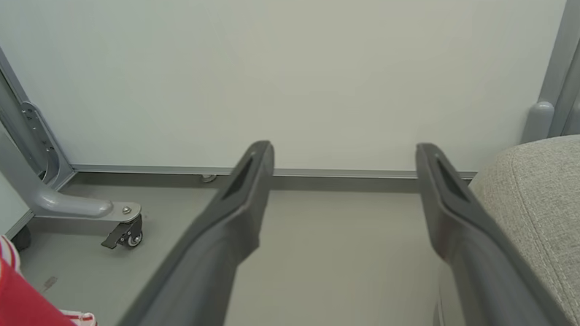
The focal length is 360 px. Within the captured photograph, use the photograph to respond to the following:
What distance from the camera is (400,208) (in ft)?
2.343

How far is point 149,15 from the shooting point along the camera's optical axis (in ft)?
1.886

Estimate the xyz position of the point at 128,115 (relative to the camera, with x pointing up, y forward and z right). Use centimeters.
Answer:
(9.3, 71.7, -30.9)

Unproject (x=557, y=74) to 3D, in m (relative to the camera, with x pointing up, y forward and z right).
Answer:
(0.139, 0.507, 0.424)

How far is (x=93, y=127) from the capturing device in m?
0.755

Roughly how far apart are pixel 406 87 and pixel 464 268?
0.543 meters

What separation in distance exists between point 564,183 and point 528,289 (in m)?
0.280

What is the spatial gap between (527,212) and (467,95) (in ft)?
1.110

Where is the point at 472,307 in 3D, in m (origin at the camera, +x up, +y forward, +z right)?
(-0.028, 0.068, 0.035)

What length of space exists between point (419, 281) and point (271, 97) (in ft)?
1.312

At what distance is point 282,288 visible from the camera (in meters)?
0.623

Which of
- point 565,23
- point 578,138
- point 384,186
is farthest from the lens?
point 384,186

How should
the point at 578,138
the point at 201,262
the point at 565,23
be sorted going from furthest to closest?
the point at 565,23 > the point at 578,138 > the point at 201,262

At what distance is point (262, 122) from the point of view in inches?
26.40

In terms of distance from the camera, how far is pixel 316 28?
0.536m

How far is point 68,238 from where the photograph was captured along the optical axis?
783mm

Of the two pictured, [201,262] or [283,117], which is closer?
[201,262]

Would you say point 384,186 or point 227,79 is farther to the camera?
point 384,186

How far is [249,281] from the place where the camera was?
64.2cm

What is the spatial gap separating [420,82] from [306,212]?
34.8 centimetres

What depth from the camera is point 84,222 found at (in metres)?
0.811

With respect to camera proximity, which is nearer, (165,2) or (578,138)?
(578,138)

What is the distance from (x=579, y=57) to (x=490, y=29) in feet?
0.504
